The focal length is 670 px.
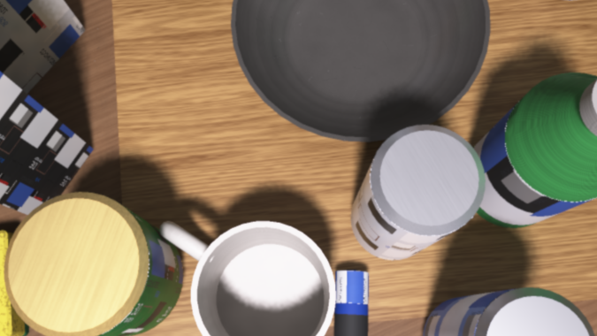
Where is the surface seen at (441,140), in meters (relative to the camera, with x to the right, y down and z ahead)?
(0.067, -0.013, 0.315)

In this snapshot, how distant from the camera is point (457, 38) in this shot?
0.450 m

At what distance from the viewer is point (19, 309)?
32.2 centimetres

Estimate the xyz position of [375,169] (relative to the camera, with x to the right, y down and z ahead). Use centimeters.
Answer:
(3.6, 0.1, 31.4)

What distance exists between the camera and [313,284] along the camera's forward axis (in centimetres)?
42.8

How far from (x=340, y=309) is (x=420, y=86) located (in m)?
0.158

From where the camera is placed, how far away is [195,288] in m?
0.346

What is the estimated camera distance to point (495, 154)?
369 mm

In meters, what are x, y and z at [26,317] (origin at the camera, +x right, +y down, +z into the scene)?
(-0.134, 0.074, 0.321)

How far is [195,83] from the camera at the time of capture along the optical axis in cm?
46.3

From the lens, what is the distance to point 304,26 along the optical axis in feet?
1.535

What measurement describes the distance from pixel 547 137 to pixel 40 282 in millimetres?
254

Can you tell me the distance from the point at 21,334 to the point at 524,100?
330 mm

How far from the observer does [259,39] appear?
1.480 feet

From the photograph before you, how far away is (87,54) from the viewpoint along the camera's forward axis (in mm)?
471
